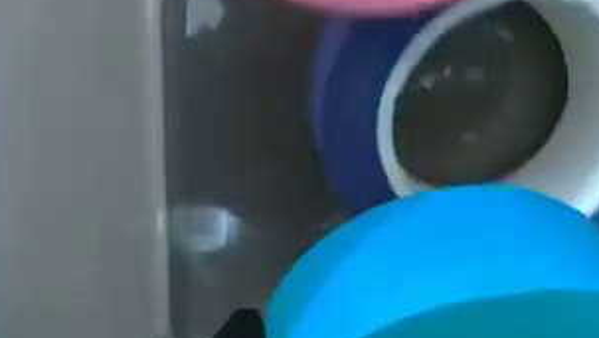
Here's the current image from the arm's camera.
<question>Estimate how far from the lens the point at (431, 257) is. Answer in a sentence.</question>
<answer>Judging by eye, the point at (431, 257) is 3.1 inches from the camera.</answer>
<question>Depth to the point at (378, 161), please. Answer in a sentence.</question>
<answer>The distance between the lens and the point at (378, 161) is 4.4 inches.</answer>
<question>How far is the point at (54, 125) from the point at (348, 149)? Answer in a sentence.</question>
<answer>As the crow flies, the point at (54, 125) to the point at (348, 149) is 2.6 inches.</answer>
